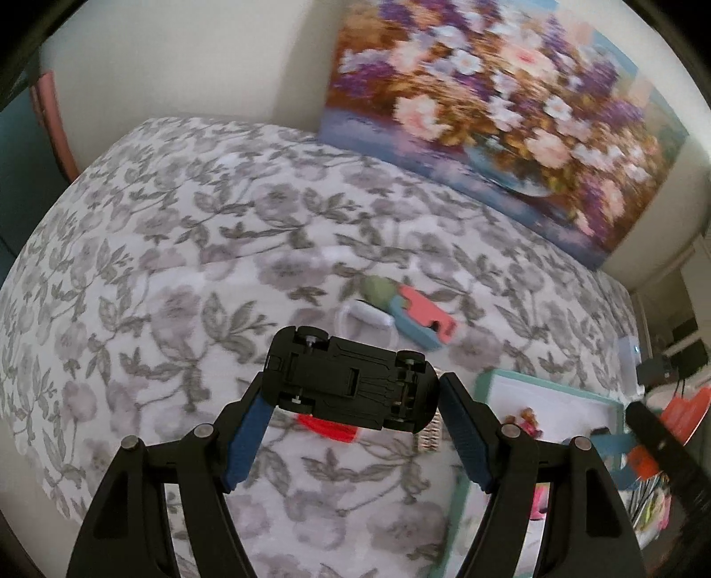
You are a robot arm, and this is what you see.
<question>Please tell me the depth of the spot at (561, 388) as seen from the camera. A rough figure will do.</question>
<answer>24 centimetres</answer>
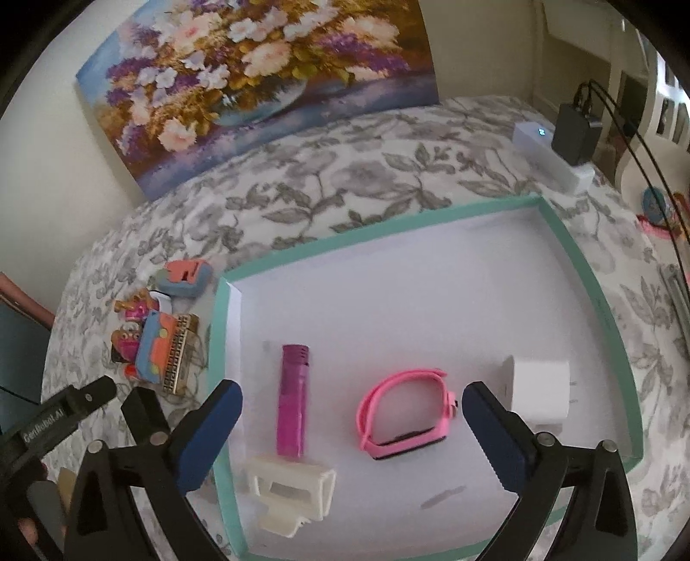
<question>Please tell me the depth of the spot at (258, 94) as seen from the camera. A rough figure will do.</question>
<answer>30 centimetres</answer>
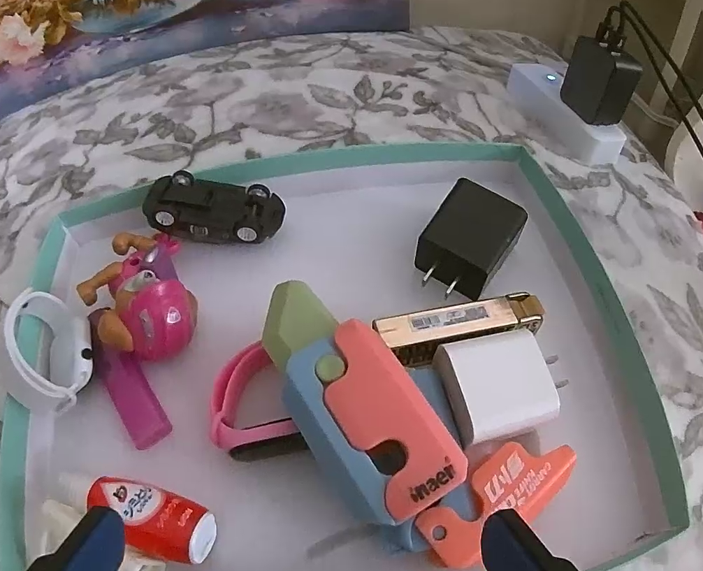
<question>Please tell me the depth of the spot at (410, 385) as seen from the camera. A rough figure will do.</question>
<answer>14 centimetres</answer>
